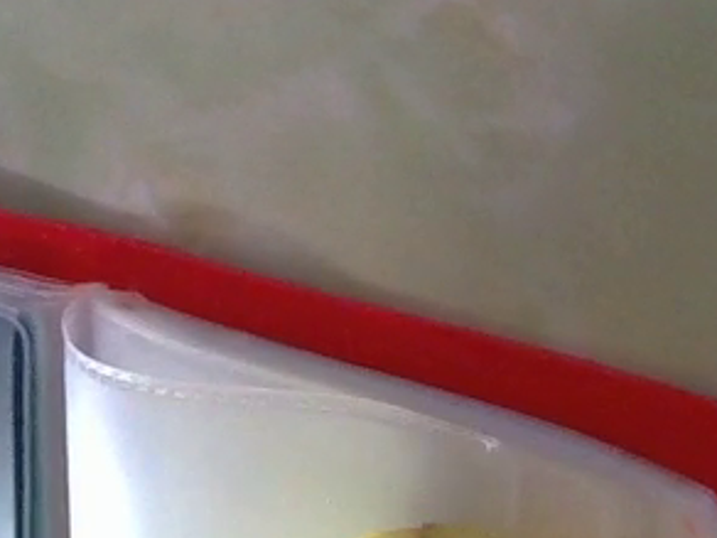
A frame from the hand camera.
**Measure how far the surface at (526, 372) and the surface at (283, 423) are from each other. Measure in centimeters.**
distance from the surface at (526, 372) to the surface at (283, 423) is roughly 3 centimeters

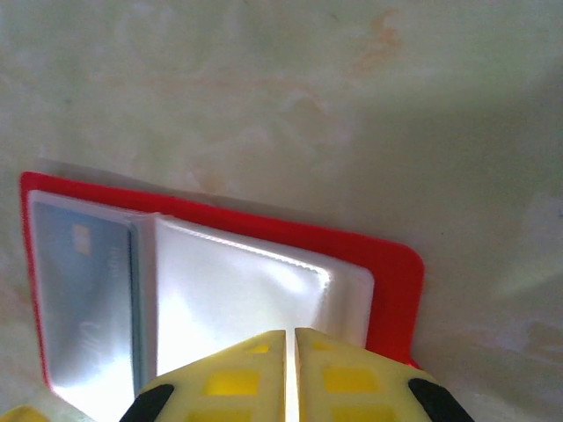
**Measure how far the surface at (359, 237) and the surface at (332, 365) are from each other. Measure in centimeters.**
distance from the surface at (359, 237) to the surface at (332, 365) is roughly 3 centimeters

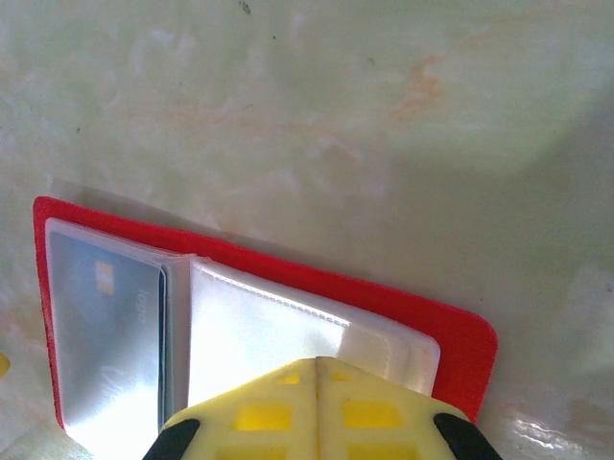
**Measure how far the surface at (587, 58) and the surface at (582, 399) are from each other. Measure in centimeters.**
distance from the surface at (587, 58) to the surface at (582, 399) is roughly 7 centimeters

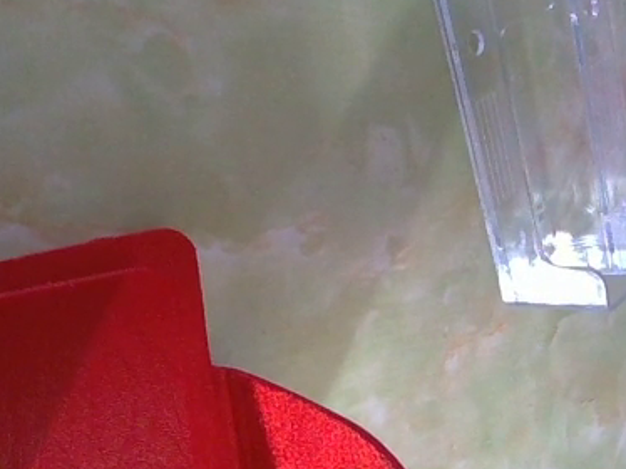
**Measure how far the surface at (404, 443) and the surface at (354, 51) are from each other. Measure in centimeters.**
distance from the surface at (404, 443) to the surface at (354, 51) is roughly 10 centimeters

